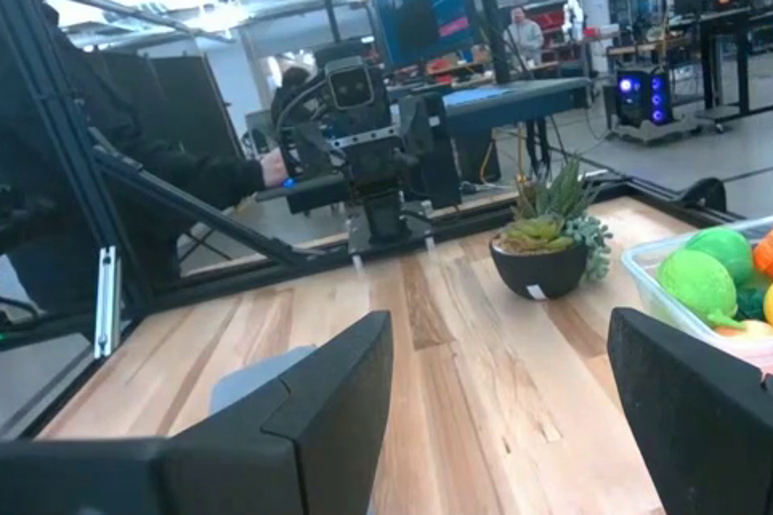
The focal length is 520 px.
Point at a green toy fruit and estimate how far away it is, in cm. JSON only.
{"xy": [695, 278], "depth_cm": 35.4}
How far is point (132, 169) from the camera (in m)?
0.683
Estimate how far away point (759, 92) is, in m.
4.919
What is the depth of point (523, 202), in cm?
55.5
